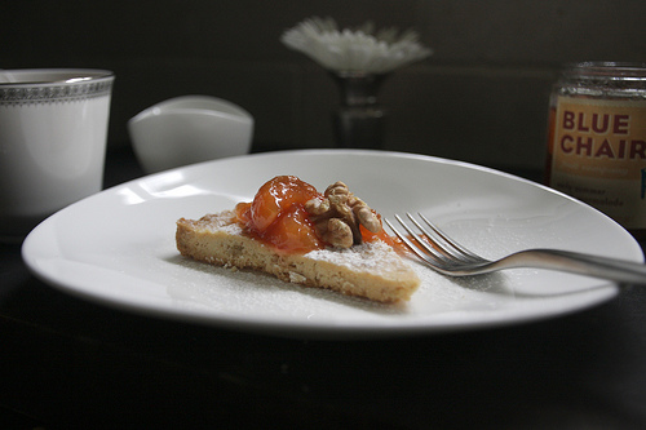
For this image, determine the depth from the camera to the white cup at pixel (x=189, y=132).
approximately 50.7 centimeters
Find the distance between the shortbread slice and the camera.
approximately 35.3 centimeters
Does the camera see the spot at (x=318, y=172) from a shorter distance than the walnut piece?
no
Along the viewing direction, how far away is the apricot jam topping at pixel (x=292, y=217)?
approximately 36.3 centimeters
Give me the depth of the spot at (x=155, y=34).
approximately 72.1 centimeters
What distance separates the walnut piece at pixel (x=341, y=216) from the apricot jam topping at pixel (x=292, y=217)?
approximately 2.0 centimeters
